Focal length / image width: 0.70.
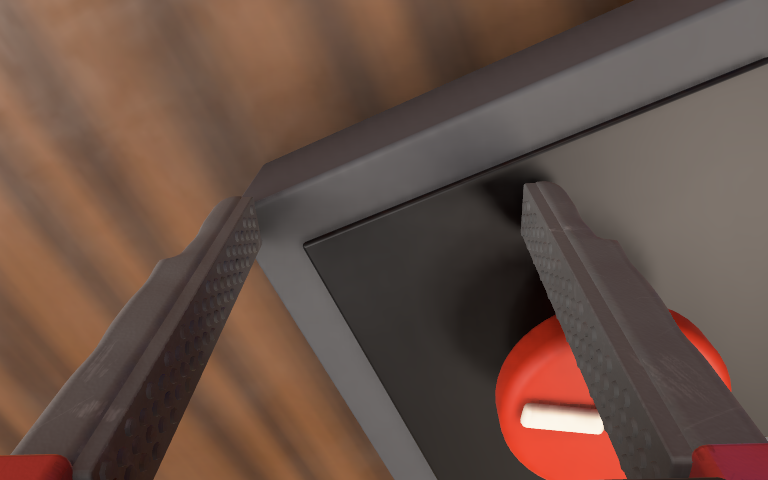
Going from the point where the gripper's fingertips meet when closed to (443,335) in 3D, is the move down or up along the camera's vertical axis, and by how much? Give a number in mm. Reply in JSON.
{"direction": "down", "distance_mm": 41}

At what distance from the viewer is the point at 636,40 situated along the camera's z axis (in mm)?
149

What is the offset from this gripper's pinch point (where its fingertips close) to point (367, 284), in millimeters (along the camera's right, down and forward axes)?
(-7, 23, 14)

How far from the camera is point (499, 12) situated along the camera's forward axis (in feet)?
0.629

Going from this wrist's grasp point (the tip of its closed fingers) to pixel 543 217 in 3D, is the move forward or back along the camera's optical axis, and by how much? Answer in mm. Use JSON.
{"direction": "back", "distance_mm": 27}

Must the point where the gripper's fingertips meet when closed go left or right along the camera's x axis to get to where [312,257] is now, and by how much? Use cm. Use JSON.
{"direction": "left", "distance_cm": 2.5}

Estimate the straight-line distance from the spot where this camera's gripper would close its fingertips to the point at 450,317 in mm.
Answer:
45

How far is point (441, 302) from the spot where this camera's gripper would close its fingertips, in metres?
0.038

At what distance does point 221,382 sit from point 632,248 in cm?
20.0

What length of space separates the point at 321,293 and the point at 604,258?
98 mm

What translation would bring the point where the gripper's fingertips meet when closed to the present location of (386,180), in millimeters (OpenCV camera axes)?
(-1, -10, 0)

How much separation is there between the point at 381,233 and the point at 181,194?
0.100 meters

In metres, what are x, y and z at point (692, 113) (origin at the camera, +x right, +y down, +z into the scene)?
(0.087, -0.035, 0.153)

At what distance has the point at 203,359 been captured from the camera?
0.393 ft

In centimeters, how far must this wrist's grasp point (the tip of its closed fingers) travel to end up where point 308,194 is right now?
2.6

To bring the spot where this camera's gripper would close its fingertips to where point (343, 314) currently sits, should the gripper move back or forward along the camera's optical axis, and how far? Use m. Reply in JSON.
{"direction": "forward", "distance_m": 0.020}

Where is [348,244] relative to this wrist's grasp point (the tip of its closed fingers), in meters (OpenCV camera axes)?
(-0.013, 0.009, 0.007)

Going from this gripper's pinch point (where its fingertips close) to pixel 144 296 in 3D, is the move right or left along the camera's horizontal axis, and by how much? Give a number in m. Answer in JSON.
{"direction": "left", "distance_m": 0.053}

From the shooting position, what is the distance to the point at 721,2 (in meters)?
0.144

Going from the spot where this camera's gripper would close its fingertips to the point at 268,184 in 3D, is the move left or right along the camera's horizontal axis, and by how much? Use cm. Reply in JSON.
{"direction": "left", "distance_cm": 4.1}
